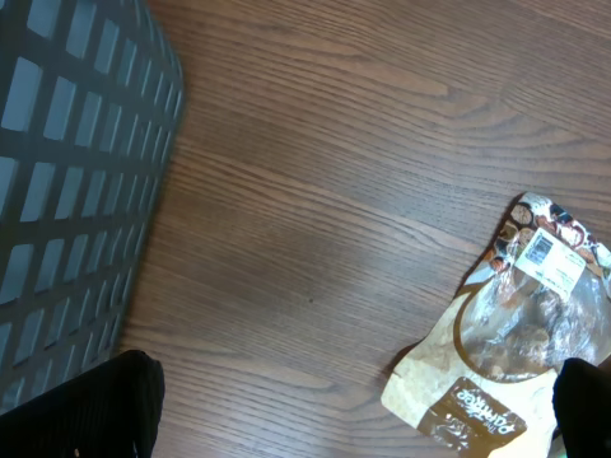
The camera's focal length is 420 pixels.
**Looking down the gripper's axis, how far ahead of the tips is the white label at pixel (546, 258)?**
Only counting the approach direction, the white label at pixel (546, 258) is forward of the fingertip plane by 23.0 cm.

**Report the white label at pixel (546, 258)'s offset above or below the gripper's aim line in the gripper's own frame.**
The TCP, moving up or down in the tool frame to center on the white label at pixel (546, 258), needs to go 10.2 cm down.

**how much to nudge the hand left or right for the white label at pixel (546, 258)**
The left/right gap between the gripper fingers and the white label at pixel (546, 258) measures 16.1 cm to the right.

